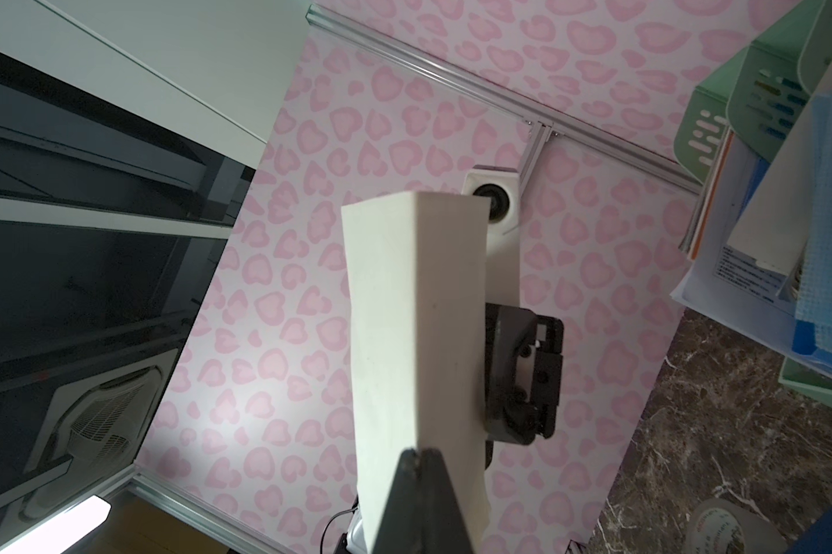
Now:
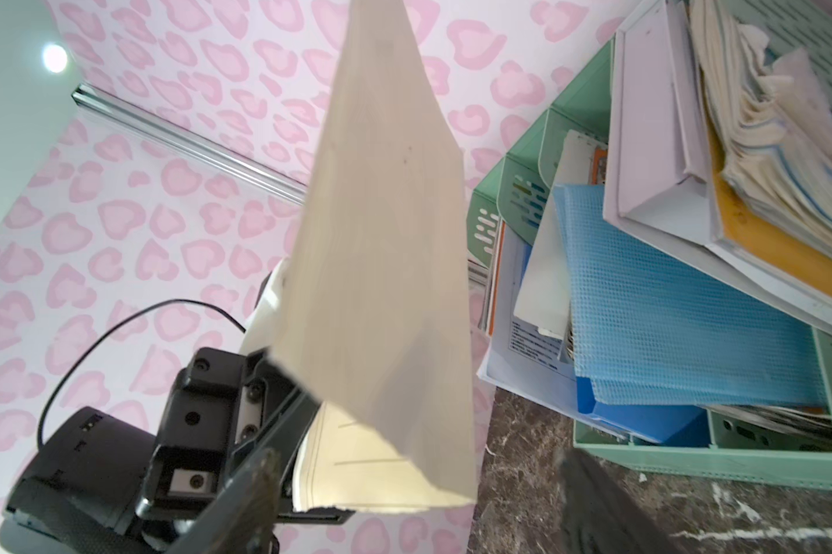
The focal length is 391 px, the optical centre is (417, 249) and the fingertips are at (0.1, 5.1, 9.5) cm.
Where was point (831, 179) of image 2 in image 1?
out of view
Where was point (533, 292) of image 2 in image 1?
[759, 220]
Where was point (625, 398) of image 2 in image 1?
out of view
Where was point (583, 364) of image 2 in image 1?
[809, 309]
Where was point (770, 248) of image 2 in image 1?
out of view
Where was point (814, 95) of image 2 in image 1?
out of view
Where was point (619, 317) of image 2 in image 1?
out of view
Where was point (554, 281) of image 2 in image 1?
[791, 212]
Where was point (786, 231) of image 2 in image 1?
out of view
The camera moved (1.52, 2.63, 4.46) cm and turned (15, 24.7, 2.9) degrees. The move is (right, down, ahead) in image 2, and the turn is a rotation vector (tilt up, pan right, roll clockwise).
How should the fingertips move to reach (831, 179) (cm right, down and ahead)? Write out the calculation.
Same point in image 1: out of view, so can't triangulate
Depth by eye ≈ 18.0 cm
Right of the camera ≈ 19.1 cm
Down from the camera ≈ -3.0 cm
From the fingertips = (right, down, depth) - fingertips = (19.1, -3.0, 18.0) - (0.1, 5.1, 9.5) = (19.0, -8.1, 8.5) cm
Between the fingers? no
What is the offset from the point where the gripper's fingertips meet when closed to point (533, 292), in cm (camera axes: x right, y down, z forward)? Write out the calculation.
Same point in image 1: (759, 220)
Lens distortion: small, but non-square pixels can throw off triangulation
Depth by eye ≈ 32.1 cm
Right of the camera ≈ 9.6 cm
Down from the camera ≈ 3.2 cm
From the fingertips = (right, down, depth) - fingertips = (9.6, 3.2, 32.1) - (0.1, 5.1, 9.5) = (9.5, -1.9, 22.6) cm
Between the fingers? no
